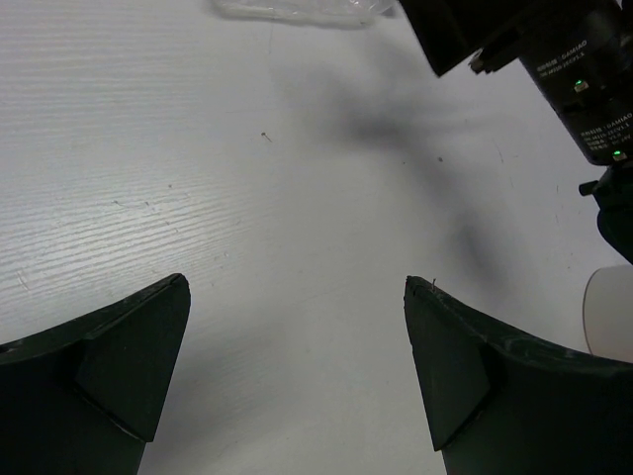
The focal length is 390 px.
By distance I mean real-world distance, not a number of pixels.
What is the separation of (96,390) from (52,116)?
0.745 ft

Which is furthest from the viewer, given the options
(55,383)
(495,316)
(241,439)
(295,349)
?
(495,316)

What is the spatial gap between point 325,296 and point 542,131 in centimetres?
42.3

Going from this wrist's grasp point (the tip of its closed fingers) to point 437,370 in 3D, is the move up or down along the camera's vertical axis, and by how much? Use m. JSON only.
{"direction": "down", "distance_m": 0.020}

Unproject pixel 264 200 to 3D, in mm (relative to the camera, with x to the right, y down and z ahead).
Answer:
(-36, -33, 312)

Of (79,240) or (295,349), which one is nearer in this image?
(79,240)

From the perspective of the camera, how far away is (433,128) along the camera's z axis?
423mm

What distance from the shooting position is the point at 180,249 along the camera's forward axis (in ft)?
0.899

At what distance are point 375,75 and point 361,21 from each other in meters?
0.057

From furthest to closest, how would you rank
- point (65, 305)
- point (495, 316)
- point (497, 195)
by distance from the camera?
point (497, 195) > point (495, 316) > point (65, 305)

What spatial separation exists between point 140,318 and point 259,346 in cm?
19.6

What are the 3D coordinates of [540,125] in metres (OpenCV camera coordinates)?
(0.323, -0.162, 0.536)

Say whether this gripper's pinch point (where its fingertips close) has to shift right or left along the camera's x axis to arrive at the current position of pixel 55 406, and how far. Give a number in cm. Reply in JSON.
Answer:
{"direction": "left", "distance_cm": 4.2}

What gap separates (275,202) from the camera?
31.6 cm

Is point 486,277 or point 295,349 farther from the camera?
point 486,277

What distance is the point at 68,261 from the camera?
24.0 centimetres

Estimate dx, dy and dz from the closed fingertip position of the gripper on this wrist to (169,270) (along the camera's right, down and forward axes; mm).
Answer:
(-91, 4, 119)

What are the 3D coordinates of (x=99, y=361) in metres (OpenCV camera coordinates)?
(-0.047, 0.027, 0.086)

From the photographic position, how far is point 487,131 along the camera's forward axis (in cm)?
47.1

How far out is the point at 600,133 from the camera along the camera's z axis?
25.6 cm

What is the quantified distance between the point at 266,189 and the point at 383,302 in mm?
149

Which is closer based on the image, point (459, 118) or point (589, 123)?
point (589, 123)

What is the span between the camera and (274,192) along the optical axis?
1.039 feet

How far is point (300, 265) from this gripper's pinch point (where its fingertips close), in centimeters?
17.1

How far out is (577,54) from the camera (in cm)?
23.2

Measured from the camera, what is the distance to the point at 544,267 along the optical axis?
19.55 inches

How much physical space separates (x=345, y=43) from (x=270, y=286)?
0.810 ft
